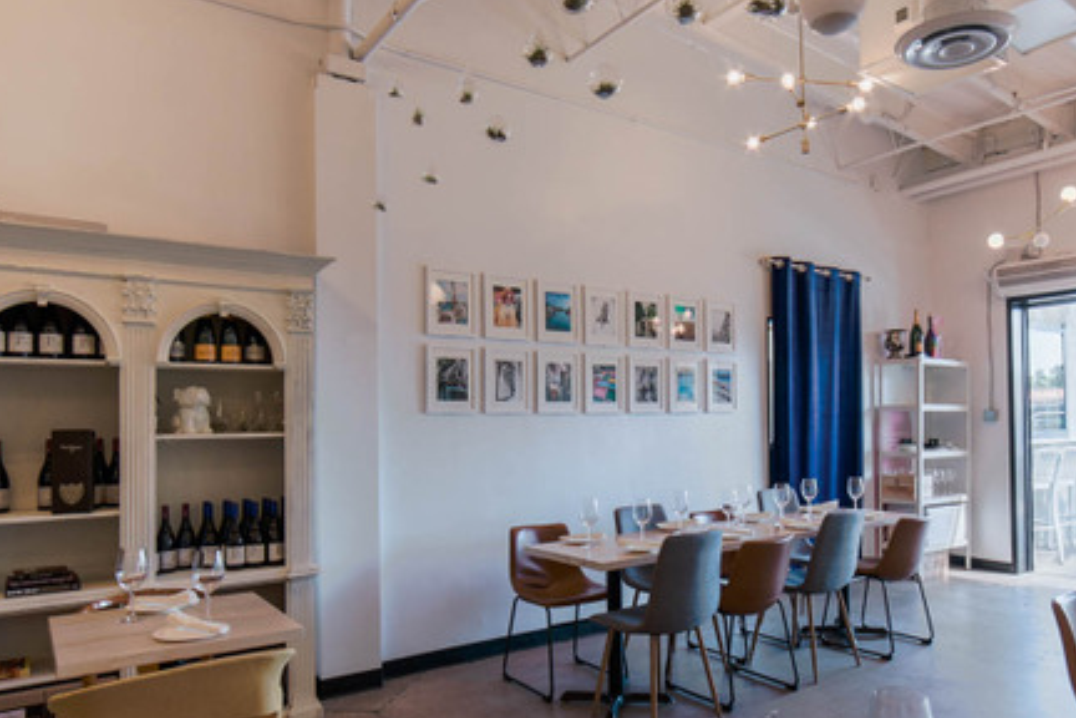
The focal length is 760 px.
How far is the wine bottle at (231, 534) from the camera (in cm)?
387.9
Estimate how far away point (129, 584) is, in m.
2.754
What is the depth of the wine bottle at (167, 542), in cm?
375.6
